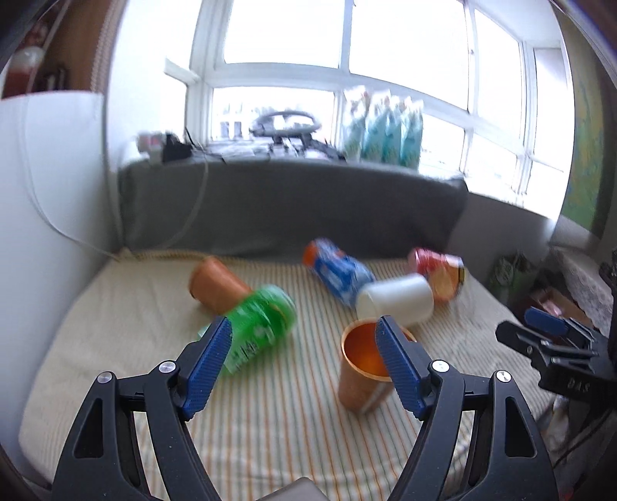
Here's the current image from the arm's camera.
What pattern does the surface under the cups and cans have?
The surface is pale with stripes.
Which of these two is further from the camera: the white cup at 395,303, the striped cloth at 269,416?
the white cup
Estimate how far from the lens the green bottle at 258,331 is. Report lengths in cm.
25.0 centimeters
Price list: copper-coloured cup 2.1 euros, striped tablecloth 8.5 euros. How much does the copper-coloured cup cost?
2.1 euros
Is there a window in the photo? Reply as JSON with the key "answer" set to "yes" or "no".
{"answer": "yes"}
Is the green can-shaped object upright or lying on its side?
It is lying on its side.
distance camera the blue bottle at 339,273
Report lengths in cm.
35.6 centimeters
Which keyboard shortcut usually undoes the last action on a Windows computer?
Ctrl+Z
